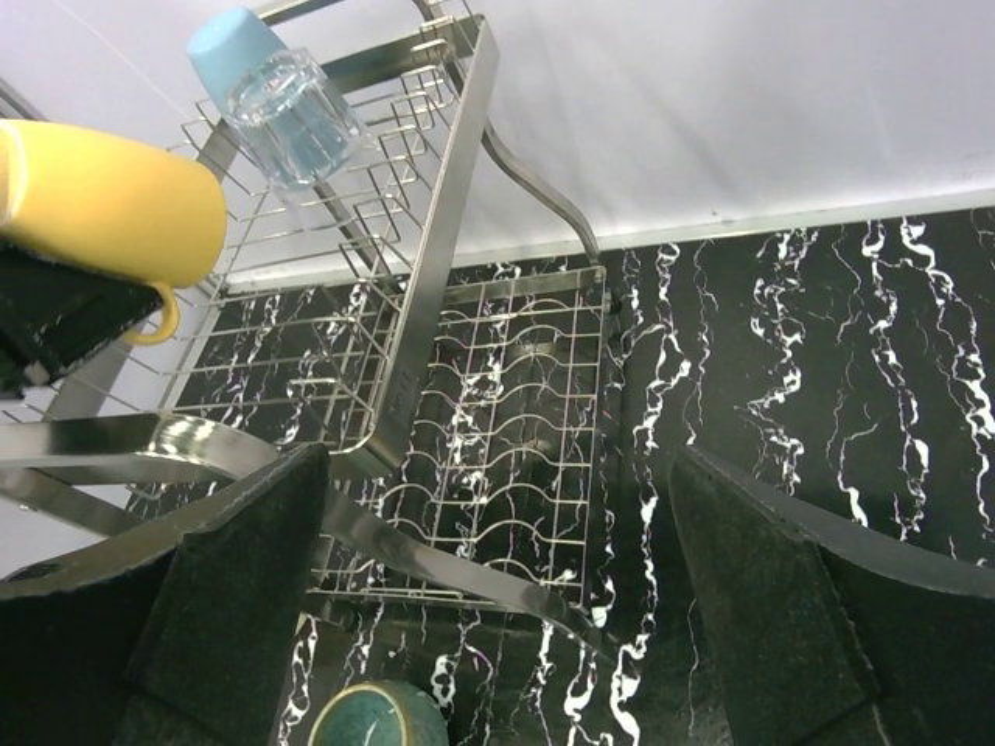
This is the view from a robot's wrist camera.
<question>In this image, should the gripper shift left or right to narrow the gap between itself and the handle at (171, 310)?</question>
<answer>left</answer>
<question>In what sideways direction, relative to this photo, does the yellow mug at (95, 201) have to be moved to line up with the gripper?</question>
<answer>right</answer>
